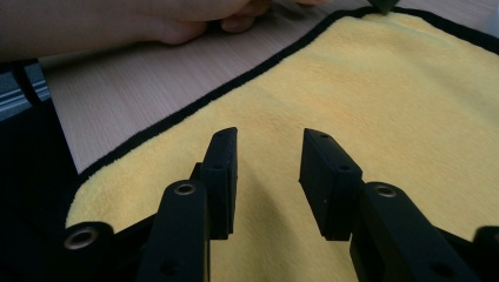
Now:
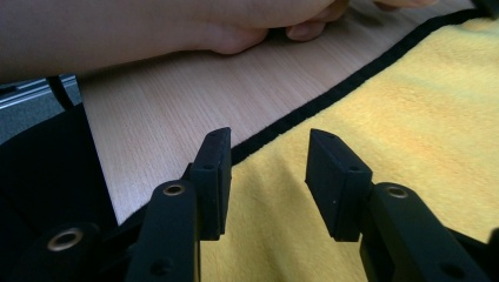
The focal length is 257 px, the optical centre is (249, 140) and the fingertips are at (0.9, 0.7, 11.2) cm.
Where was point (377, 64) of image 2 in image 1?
[294, 46]
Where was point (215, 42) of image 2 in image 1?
[159, 33]
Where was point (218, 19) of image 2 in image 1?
[158, 13]
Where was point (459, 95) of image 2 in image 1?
[353, 66]
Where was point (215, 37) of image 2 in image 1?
[158, 28]
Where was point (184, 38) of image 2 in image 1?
[131, 29]
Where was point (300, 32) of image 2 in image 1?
[232, 25]
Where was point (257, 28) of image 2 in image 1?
[192, 21]
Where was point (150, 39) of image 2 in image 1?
[103, 31]
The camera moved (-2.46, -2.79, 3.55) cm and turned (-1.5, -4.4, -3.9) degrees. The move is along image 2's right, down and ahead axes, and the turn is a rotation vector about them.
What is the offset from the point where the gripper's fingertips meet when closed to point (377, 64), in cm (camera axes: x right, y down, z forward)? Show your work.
Match in image 1: (294, 46)
Lens distortion: small
With the camera's turn undone = (294, 46) rotated by (1.5, 4.4, 3.9) degrees = (322, 41)
Disparity in x = 322 - 377 = -55 px
Pixels from centre = 322 - 249 = 73 px
Depth = (focal length · move right - pixels from centre · move ahead) / disparity = (257 · (-2.46) - 73 · 3.55) / (-55) = (-632.22 - 259.15) / (-55) = -891.37 / (-55) = 16.2 cm
Right of the camera ≈ 8.2 cm
Down from the camera ≈ -4.9 cm
Offset = (right, down, depth) - fingertips = (8.2, -4.9, 16.2) - (0.9, 0.7, 11.2) = (7.3, -5.6, 5.0) cm
Would the fingertips close on that exact spot? no
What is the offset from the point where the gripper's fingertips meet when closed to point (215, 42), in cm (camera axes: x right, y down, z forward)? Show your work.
Match in image 1: (159, 33)
Lens distortion: small
With the camera's turn undone = (159, 33) rotated by (1.5, 4.4, 3.9) degrees = (187, 22)
Disparity in x = 187 - 215 = -28 px
Pixels from centre = 187 - 249 = -62 px
Depth = (focal length · move right - pixels from centre · move ahead) / disparity = (257 · (-2.46) - (-62) · 3.55) / (-28) = (-632.22 - (-220.1)) / (-28) = -412.12 / (-28) = 14.7 cm
Right of the camera = (x - centre x) · depth / focal length = (215 - 249) · 14.7 / 257 = -1.9 cm
Down from the camera = (y - centre y) · depth / focal length = (42 - 140) · 14.7 / 257 = -5.6 cm
Offset = (right, down, depth) - fingertips = (-1.9, -5.6, 14.7) - (0.9, 0.7, 11.2) = (-2.8, -6.3, 3.5) cm
Would the fingertips close on that exact spot? no
